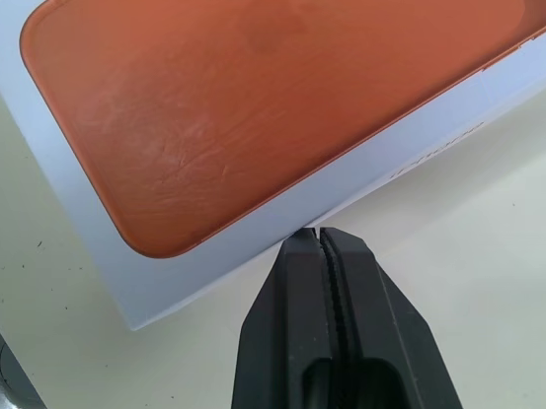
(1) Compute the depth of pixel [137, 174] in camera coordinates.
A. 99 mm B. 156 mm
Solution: A.
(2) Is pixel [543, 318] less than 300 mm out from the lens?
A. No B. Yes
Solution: B.
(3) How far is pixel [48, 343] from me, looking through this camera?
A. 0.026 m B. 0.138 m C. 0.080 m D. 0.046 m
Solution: B.
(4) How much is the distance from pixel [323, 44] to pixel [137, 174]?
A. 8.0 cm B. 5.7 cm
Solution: B.
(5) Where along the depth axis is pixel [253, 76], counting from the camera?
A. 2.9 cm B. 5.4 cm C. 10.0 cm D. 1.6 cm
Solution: C.
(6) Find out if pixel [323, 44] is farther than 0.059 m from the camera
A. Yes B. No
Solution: A.
